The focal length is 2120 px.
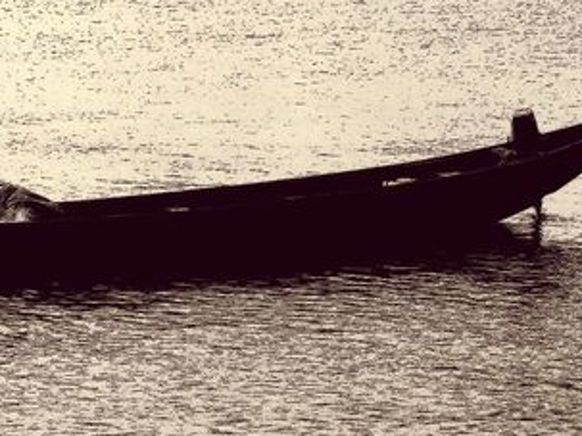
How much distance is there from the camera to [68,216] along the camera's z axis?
18953 millimetres

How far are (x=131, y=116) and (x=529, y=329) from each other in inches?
624

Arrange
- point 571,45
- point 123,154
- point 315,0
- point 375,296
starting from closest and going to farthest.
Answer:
point 375,296
point 123,154
point 571,45
point 315,0

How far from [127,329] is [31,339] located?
0.81 metres

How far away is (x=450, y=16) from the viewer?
5837cm

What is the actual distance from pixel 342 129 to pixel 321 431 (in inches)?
649

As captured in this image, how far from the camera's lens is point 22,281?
1848 cm

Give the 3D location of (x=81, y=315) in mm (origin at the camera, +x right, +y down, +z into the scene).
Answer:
(-1715, 803, 17305)

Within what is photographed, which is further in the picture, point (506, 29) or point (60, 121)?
point (506, 29)

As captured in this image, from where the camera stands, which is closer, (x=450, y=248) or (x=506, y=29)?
(x=450, y=248)

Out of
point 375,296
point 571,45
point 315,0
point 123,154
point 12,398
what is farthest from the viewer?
point 315,0

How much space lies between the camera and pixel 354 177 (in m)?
20.9

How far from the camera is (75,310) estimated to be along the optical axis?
1751 centimetres

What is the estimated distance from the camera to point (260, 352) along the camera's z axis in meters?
16.2

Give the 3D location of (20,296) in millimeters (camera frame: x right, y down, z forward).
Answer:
(-2306, 671, 17963)

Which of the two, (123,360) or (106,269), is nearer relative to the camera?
(123,360)

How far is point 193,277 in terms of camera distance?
1887 cm

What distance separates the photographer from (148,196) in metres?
19.8

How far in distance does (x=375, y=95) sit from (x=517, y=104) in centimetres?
255

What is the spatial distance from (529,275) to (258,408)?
5.31m

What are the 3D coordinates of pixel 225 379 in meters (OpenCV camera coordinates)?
(-0.47, 1.17, 15.37)

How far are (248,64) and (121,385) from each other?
2777cm

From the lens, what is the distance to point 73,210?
19.5 m
